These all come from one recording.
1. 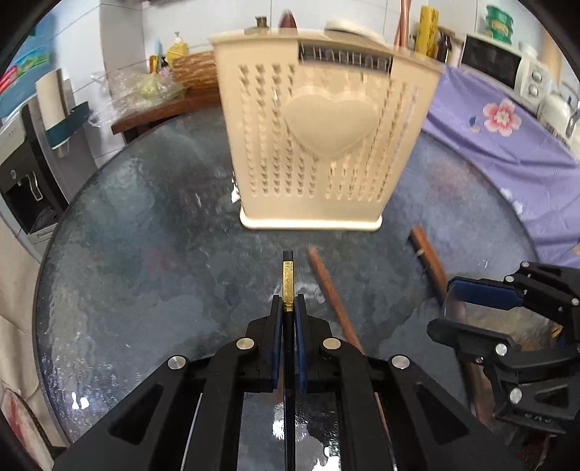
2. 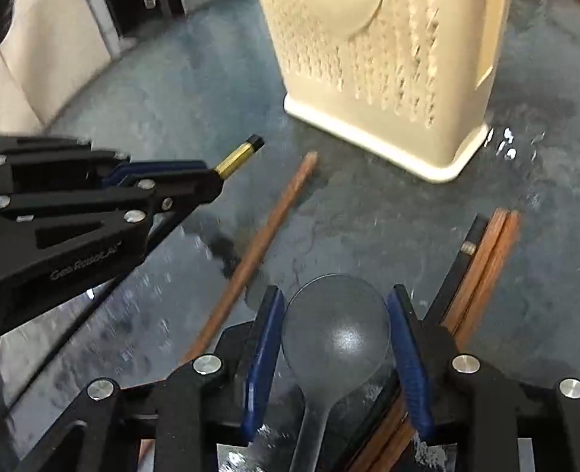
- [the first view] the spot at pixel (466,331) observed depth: 83 mm.
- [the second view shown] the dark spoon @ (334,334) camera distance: 117 mm.
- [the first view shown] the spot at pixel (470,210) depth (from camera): 237 mm.
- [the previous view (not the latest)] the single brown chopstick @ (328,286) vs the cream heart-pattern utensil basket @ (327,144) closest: The cream heart-pattern utensil basket.
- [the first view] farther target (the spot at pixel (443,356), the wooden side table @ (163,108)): The wooden side table @ (163,108).
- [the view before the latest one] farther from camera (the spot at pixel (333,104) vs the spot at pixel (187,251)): The spot at pixel (187,251).
